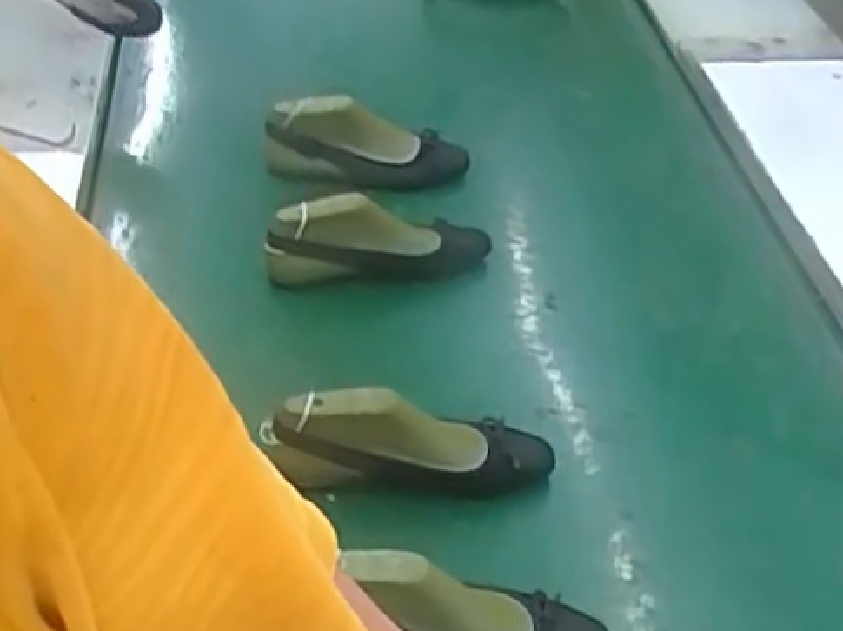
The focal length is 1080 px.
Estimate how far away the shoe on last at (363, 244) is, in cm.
122.1
